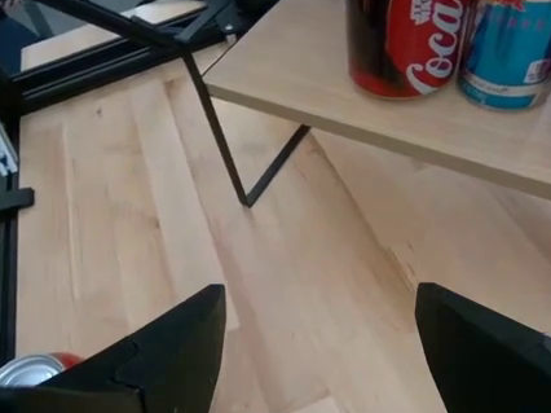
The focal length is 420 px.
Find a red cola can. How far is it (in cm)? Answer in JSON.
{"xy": [406, 23], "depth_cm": 21.6}
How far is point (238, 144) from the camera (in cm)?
46.7
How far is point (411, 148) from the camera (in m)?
0.24
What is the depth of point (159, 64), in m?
0.59
